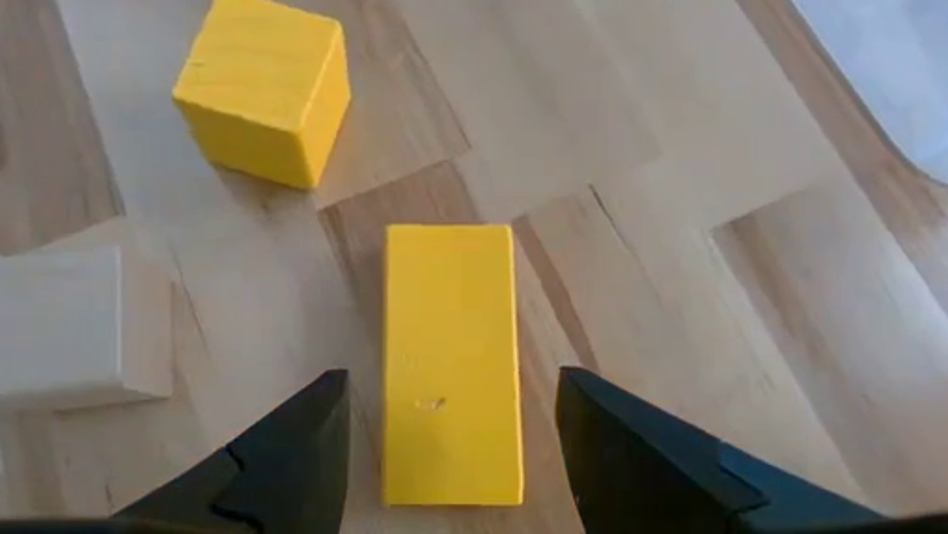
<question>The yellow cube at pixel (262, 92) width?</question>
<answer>3.9 cm</answer>
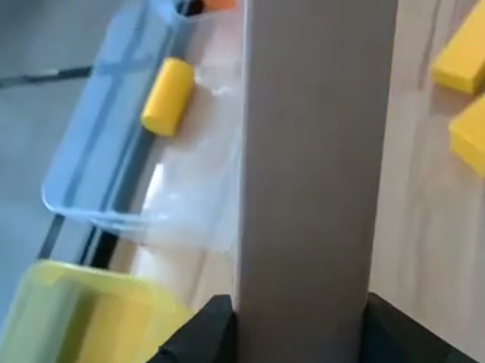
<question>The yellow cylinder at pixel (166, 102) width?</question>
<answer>3.3 cm</answer>
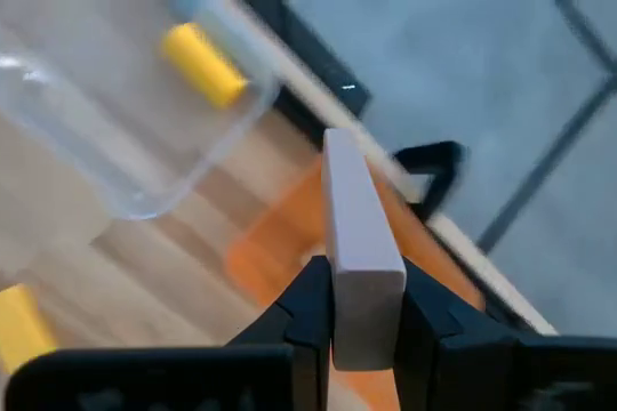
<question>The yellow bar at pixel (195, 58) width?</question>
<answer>3.2 cm</answer>
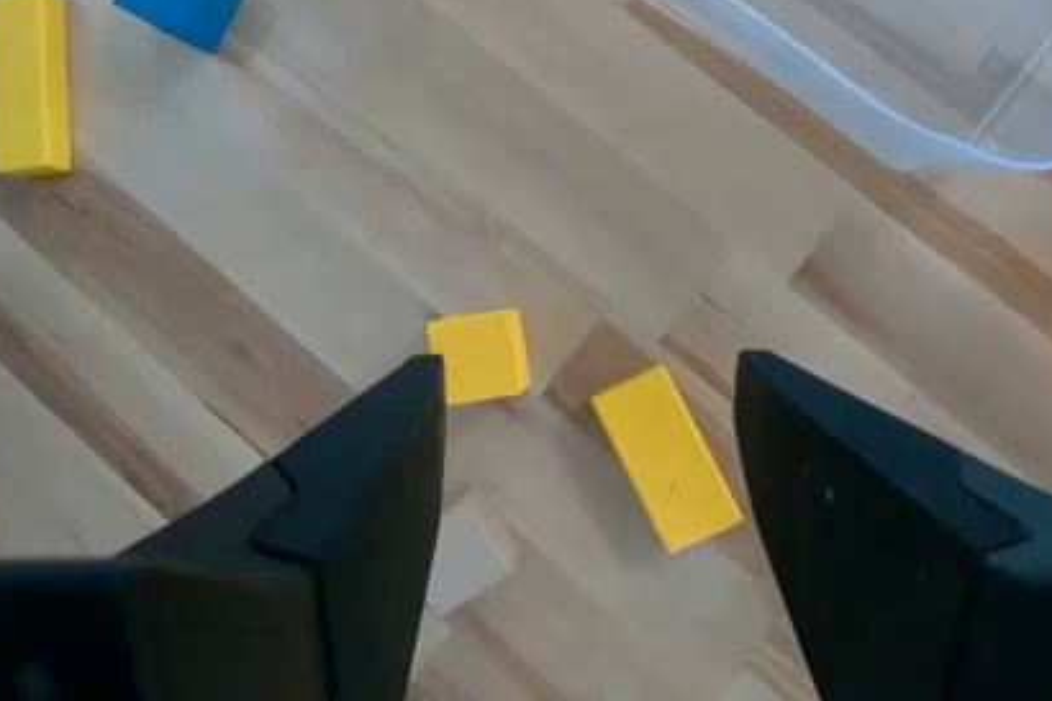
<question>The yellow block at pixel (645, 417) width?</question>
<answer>2.8 cm</answer>
